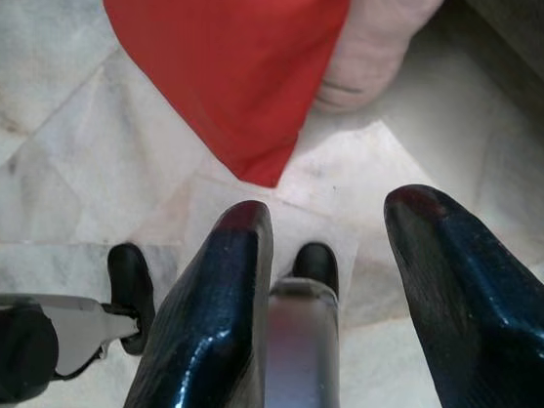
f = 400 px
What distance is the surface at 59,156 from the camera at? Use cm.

73.6

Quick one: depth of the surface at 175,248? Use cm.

69.7

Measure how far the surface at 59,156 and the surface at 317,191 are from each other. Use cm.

48.6

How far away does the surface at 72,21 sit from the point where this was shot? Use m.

0.736

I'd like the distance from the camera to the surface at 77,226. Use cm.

73.0

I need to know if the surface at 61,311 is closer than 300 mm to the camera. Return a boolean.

false

